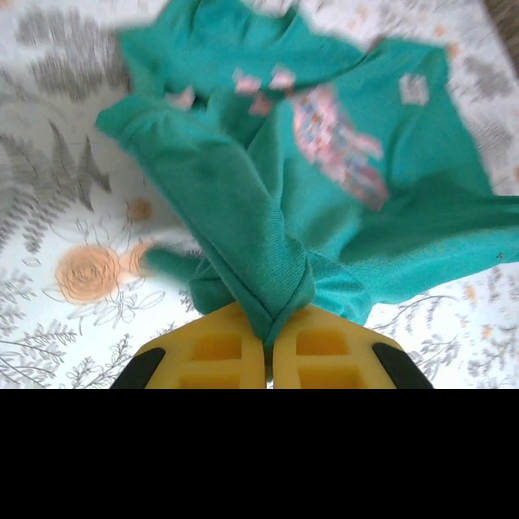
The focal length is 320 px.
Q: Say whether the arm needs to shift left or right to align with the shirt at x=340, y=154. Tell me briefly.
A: Confirmed: right.
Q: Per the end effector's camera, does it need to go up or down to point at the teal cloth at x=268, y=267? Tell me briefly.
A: In the picture, up.
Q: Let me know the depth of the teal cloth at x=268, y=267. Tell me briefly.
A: Estimated at 8.9 cm.
